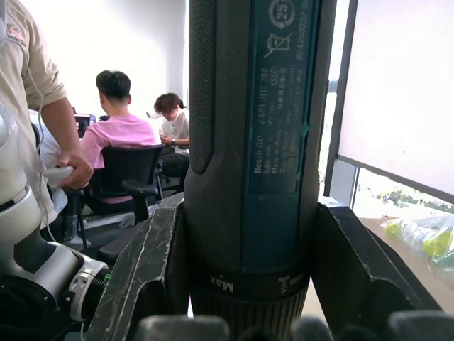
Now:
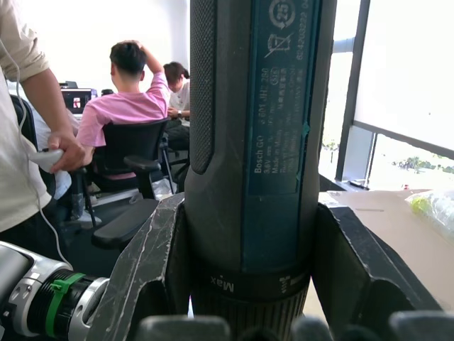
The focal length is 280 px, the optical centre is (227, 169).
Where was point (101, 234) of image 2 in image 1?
[105, 250]
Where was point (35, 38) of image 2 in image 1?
[57, 72]
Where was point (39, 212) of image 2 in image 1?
[45, 228]
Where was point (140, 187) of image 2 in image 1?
[135, 211]
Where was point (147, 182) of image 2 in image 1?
[143, 206]
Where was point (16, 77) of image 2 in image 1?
[38, 104]
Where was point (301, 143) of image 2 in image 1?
on the gripper
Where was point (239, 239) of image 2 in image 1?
on the gripper
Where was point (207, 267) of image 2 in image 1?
on the gripper
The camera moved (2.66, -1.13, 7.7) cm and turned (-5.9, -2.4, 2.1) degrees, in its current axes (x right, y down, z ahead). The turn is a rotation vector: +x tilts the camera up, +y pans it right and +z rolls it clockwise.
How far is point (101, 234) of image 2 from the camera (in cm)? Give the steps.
Same point in image 1: (105, 250)
Lens distortion: small
Without the rotation = (105, 250) rotated by (5.9, 2.4, -2.1) degrees = (124, 222)
Shift in x = 124 - 101 = 23 px
Pixels from centre = 124 - 227 = -103 px
Depth = (focal length * move right - pixels from centre * move ahead) / shift = (280 * 2.66 - (-103) * 7.7) / 23 = (744.8 - (-793.1)) / 23 = 1537.9 / 23 = 66.9 cm
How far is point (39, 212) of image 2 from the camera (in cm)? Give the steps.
Same point in image 1: (45, 228)
Lens distortion: small
Without the rotation = (45, 228) rotated by (5.9, 2.4, -2.1) degrees = (66, 203)
Shift in x = 66 - 39 = 27 px
Pixels from centre = 66 - 227 = -161 px
Depth = (focal length * move right - pixels from centre * move ahead) / shift = (280 * 2.66 - (-161) * 7.7) / 27 = (744.8 - (-1239.7)) / 27 = 1984.5 / 27 = 73.5 cm
